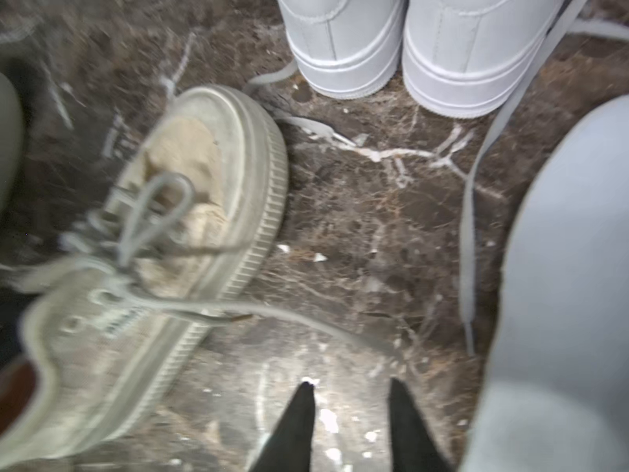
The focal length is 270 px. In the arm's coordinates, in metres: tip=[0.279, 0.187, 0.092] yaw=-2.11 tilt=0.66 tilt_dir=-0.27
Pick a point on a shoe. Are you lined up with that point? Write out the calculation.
Shoe: pixel (345, 35)
Going straight down, the gripper lands at: (374, 348)
Gap right in the picture ≈ -0.008 m
Gap up in the picture ≈ 0.161 m
Picture right, in the arm's axes = (cos(yaw), sin(yaw)) = (cos(-2.11), sin(-2.11)) = (-0.513, -0.858)
Picture up, in the arm's axes = (-sin(yaw), cos(yaw)) = (0.858, -0.513)
Move = gap right × picture right + gap up × picture up = -0.008 × (-0.513, -0.858) + 0.161 × (0.858, -0.513) = (0.142, -0.076) m
New position = tip + move = (0.279, 0.187) + (0.142, -0.076) = (0.421, 0.111) m
Distance to move = √(0.142² + (-0.076)²) = 0.161 m
Lined up (within 0.02 m)? 0.161 ≥ 0.02, so no
